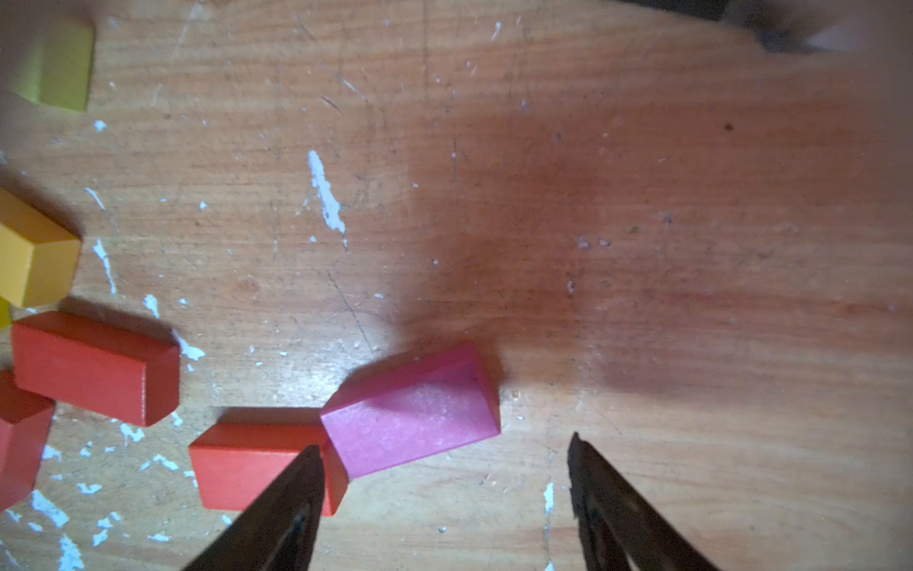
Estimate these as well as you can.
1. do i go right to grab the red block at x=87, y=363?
no
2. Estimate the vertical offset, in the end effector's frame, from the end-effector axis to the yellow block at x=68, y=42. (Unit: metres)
0.106 up
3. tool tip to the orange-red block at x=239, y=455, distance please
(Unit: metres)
0.089
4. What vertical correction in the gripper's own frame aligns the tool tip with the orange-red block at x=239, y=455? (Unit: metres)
0.026 down
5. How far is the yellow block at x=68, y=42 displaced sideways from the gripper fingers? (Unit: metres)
0.130 left
